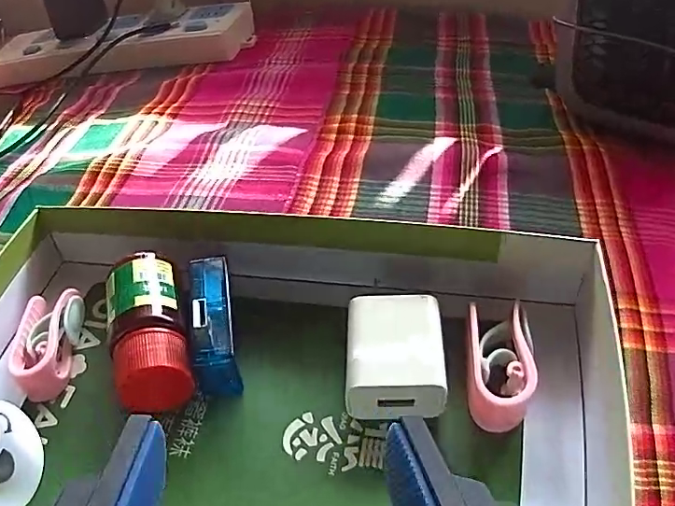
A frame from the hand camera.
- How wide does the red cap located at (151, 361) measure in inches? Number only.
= 1
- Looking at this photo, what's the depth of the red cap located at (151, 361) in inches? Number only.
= 7
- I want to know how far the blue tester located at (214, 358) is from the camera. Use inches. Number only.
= 8
